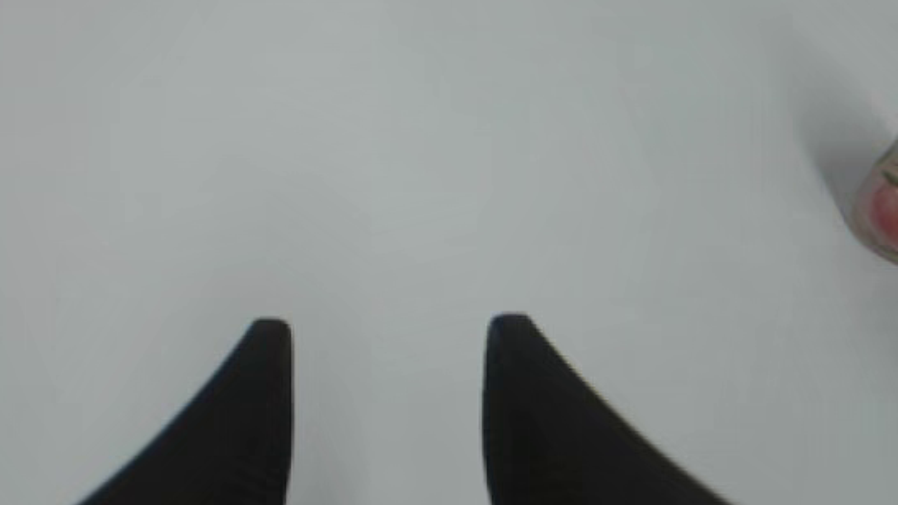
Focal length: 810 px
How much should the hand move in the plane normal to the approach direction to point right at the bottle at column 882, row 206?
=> Right: 10.5 inches, down: 4.5 inches.
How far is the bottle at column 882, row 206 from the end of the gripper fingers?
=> ~16.4 inches.
